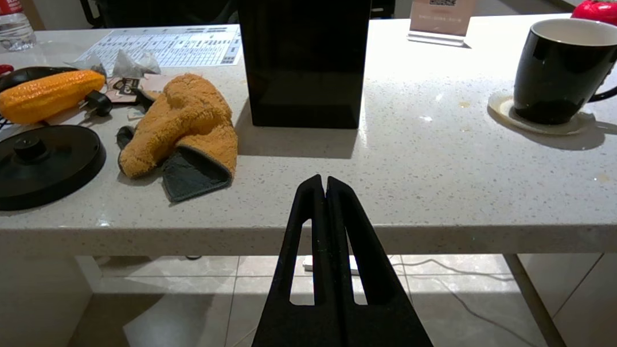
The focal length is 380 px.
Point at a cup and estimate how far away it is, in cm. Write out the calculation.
Location: (566, 70)
Opposite edges: (553, 124), (582, 20)
Apparent span = √((582 - 553)² + (124 - 20)²) = 108 px
Physical span ≈ 12.0 cm
Depth = focal length · physical span / apparent span = 380 · 12.0 / 108 = 42.2 cm
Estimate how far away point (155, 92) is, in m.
0.49
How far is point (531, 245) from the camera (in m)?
0.32
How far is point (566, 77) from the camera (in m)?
0.40
